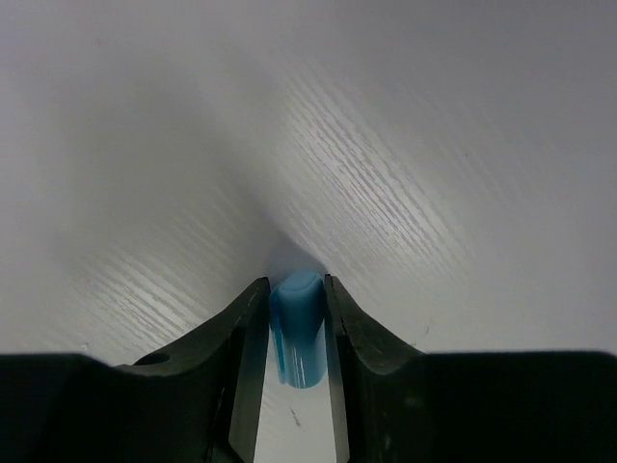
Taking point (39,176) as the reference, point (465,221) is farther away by 3 cm.
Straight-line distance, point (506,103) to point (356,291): 9 cm.
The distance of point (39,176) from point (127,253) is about 4 cm.
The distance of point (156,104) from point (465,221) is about 13 cm.
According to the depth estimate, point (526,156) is 15 cm from the camera.
